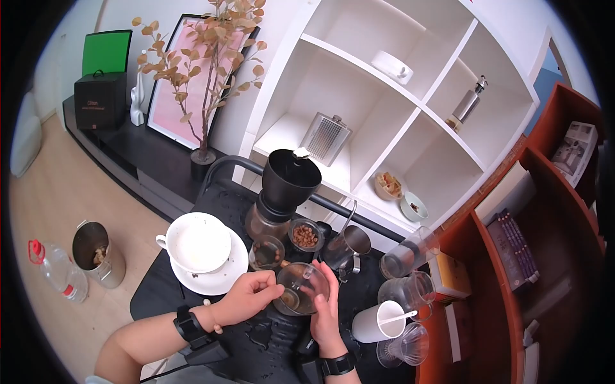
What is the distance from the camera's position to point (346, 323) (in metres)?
0.333

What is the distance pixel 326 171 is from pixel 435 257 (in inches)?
20.63

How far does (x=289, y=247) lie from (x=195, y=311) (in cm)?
25.1

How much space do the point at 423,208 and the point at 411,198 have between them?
0.218 feet

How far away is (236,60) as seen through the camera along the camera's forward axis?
1.887 ft

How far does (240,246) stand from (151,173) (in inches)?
31.84

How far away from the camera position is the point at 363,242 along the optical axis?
403mm

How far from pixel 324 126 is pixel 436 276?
67.5 cm

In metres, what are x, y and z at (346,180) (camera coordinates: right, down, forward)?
(0.120, -0.035, 0.676)

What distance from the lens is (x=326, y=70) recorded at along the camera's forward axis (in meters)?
0.736

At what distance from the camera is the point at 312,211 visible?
1.008 meters

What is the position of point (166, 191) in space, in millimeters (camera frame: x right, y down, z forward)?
(-689, 2, 749)

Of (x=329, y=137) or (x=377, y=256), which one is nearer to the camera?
(x=377, y=256)

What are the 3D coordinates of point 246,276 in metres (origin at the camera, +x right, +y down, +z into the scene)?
(-0.089, 0.117, 0.243)

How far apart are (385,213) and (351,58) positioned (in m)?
0.514

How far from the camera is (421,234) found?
665mm

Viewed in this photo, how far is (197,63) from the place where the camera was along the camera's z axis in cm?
74.6

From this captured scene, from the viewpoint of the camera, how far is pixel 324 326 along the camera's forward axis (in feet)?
0.757

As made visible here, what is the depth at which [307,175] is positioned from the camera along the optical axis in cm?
31.4
